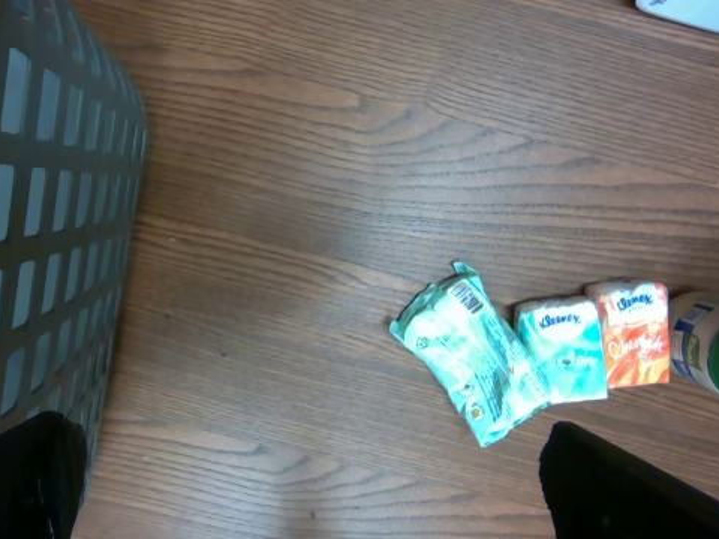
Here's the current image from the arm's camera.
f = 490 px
Q: Advance the TCP 70 mm along its approach direction: would it remain short of the grey lattice basket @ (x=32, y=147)?
A: yep
Q: Advance the TCP 500 mm along its approach direction: would it remain short of the teal foil packet @ (x=451, y=328)?
A: nope
Q: For alignment with the grey lattice basket, how should the TCP move across and up or down in its own frame, in mm? A rough figure will do. Count right and down as positive.
A: -98, -36
Q: What's the left-right separation from the fingertips to the teal foil packet @ (x=451, y=328), in mm? A rough figure will do. Count right as positive.
A: 104
